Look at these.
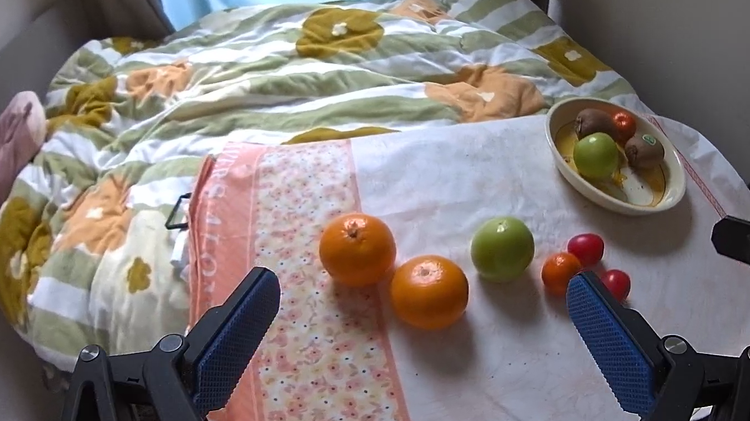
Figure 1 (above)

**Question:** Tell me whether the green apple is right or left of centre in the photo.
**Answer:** Right

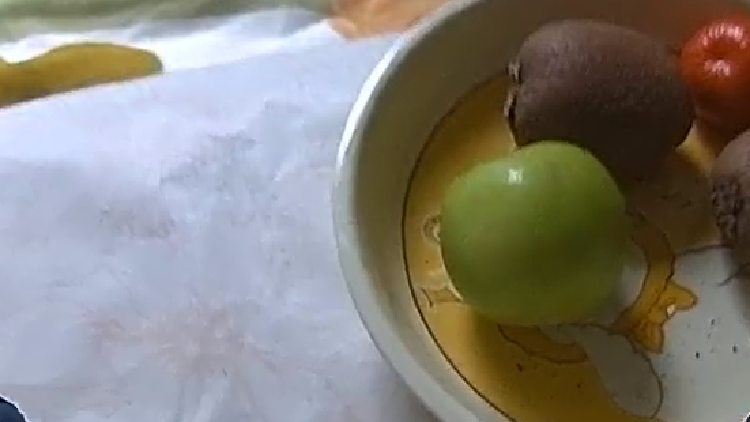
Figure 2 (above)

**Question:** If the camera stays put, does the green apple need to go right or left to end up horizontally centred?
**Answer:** Left

